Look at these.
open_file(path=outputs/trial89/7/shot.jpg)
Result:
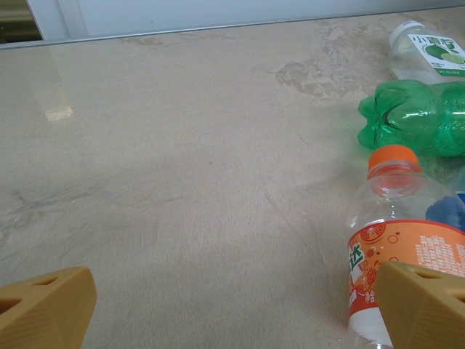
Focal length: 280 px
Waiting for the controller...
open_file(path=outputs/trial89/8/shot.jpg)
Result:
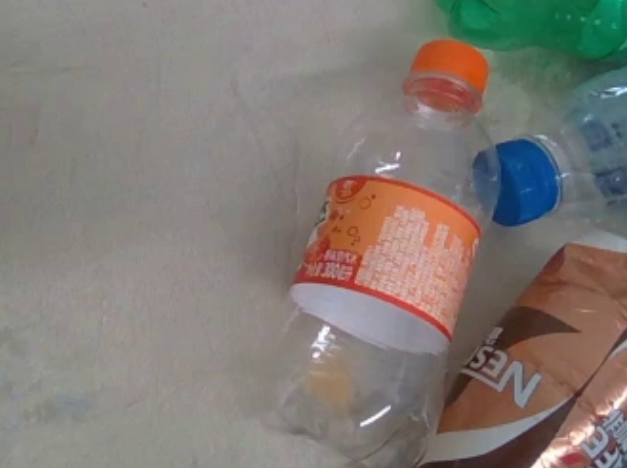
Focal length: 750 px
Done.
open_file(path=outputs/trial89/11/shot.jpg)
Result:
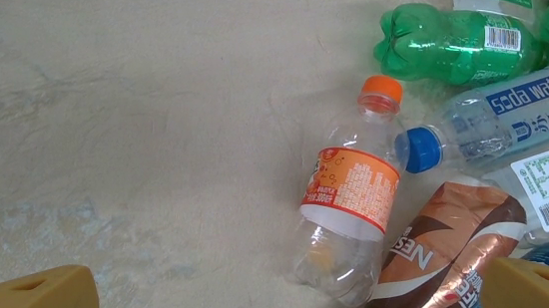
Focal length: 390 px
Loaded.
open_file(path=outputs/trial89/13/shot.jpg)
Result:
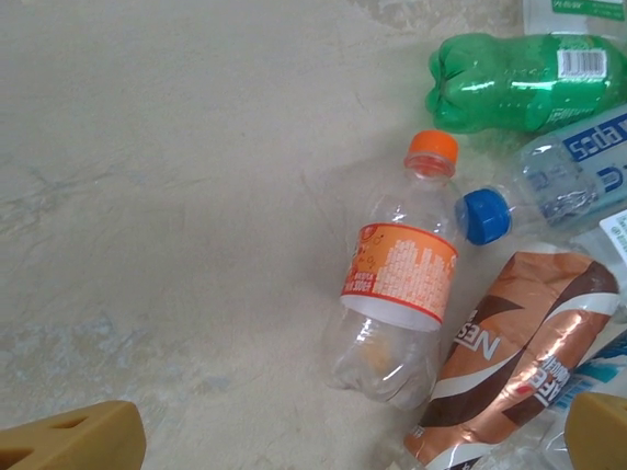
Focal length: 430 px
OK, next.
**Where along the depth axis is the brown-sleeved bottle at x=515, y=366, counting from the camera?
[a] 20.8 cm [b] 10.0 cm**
[a]

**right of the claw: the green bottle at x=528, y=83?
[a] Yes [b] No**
[a]

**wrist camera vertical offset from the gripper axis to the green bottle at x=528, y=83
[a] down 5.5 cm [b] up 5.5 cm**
[b]

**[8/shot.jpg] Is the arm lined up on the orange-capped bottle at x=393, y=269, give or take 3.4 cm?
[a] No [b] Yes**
[a]

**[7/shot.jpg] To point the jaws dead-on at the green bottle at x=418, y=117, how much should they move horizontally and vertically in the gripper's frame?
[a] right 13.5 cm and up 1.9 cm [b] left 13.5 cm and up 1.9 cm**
[a]

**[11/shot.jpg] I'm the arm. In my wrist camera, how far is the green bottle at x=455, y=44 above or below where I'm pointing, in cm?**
up 0.5 cm

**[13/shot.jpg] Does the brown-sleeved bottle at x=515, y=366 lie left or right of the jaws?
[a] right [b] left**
[a]

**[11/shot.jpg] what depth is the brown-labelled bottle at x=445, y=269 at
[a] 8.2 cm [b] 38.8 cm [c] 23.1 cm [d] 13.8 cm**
[c]

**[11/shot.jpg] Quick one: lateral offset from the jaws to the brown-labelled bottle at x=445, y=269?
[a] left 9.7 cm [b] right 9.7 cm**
[b]

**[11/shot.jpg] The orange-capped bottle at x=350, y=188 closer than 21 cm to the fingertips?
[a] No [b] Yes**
[b]

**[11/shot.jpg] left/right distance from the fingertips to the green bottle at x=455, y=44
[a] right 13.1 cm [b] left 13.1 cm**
[a]

